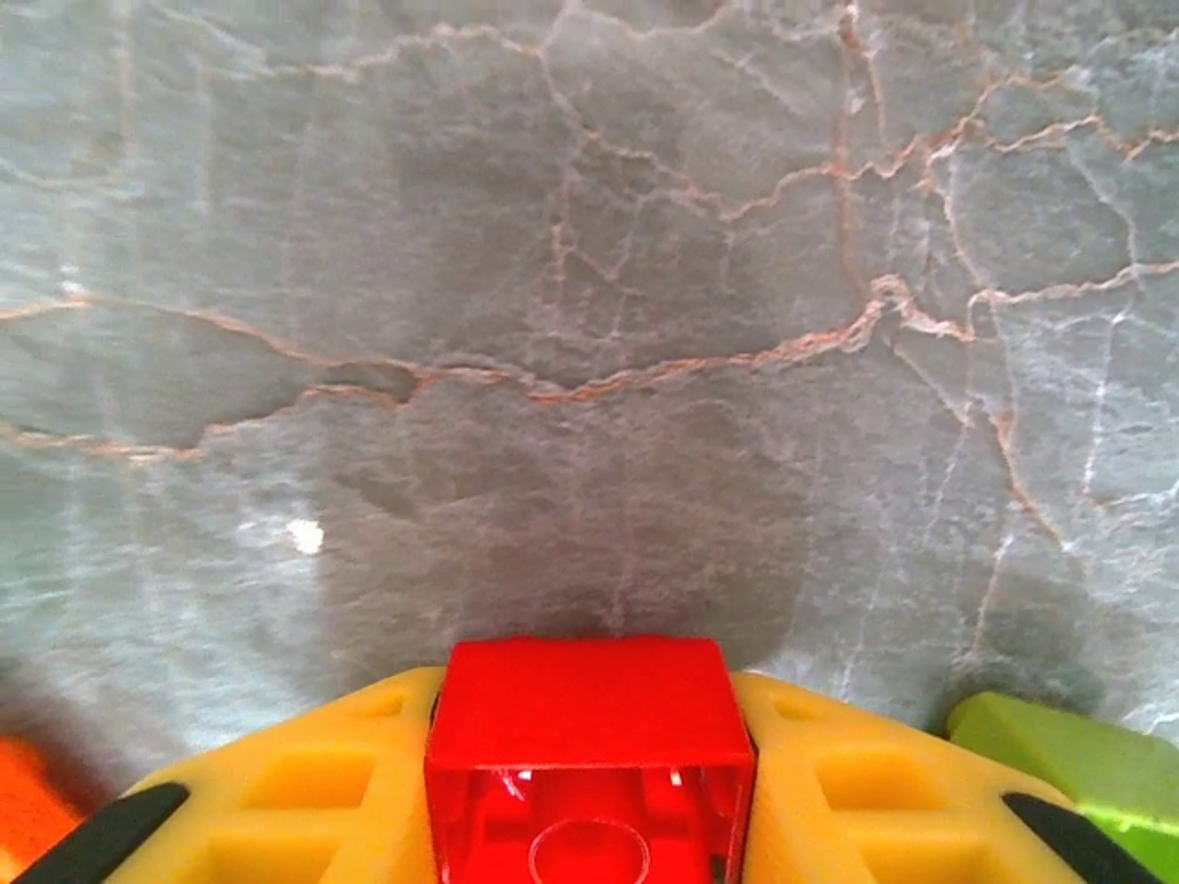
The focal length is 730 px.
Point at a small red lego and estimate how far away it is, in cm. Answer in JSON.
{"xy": [590, 737], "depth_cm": 7.2}
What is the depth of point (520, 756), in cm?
7.0
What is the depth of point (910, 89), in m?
0.076
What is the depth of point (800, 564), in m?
0.093
